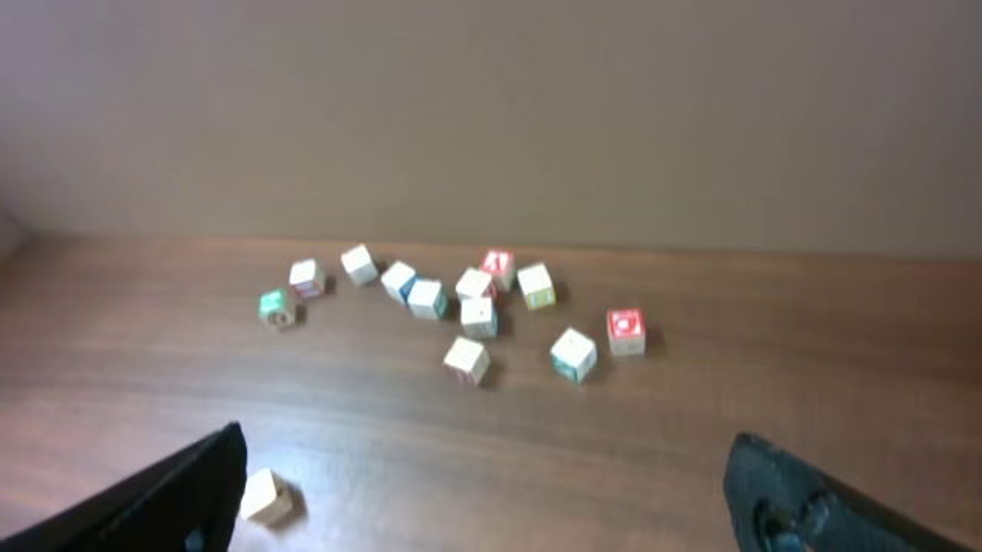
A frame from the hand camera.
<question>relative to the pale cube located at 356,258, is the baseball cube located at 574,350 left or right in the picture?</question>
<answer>right</answer>
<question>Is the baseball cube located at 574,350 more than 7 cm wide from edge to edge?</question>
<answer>No.</answer>
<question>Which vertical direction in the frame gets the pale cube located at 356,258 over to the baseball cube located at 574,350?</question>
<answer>down</answer>
